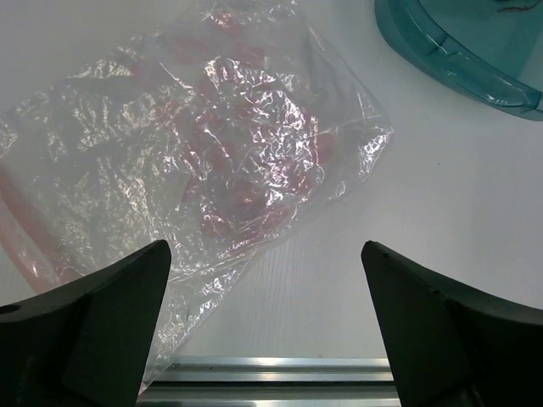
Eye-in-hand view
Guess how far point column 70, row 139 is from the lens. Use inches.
Somewhere near 11.2 in.
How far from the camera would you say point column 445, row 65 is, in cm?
Roughly 27.0 cm from the viewpoint.
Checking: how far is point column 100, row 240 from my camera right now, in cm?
It's 29.4 cm away.
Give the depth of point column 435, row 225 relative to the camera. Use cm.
I'd say 35.4 cm.
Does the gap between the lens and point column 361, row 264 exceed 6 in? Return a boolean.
true
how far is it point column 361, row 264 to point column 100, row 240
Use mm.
They're about 252 mm apart.
